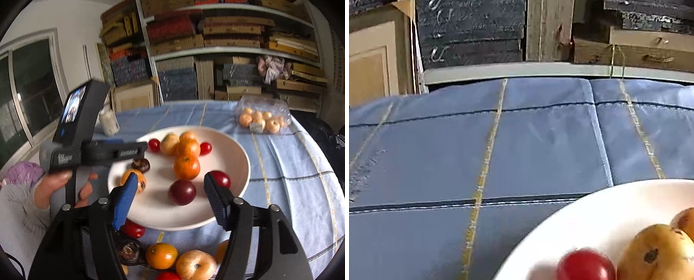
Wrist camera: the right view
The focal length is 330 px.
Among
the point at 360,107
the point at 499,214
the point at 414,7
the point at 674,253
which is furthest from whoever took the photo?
the point at 414,7

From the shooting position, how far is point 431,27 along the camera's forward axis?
3.776 feet

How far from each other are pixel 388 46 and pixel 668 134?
1.01m

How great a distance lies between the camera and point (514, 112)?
0.39 metres

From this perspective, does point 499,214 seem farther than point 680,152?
No

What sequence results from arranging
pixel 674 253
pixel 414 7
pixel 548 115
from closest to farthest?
pixel 674 253 < pixel 548 115 < pixel 414 7

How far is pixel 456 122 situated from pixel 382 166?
0.339 feet

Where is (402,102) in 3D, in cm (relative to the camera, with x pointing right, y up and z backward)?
(-16.9, 6.0, -45.5)

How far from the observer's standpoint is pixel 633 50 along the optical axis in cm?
112.1

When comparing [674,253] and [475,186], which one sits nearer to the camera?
[674,253]

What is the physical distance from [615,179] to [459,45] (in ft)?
3.40

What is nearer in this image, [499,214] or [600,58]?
[499,214]

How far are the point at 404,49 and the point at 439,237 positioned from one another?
39.87 inches

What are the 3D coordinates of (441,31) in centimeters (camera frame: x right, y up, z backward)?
(-29.5, 41.1, -115.9)

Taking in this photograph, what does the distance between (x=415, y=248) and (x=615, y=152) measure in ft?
0.66

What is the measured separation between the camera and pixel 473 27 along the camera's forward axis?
3.788ft

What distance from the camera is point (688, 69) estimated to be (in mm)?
1135

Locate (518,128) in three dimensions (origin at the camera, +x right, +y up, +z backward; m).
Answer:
(-0.004, 0.012, -0.361)

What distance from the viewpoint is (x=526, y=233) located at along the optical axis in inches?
8.97

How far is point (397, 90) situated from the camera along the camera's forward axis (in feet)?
3.69

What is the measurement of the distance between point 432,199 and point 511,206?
0.07m

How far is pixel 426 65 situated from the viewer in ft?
4.00

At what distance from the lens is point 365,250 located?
0.738ft
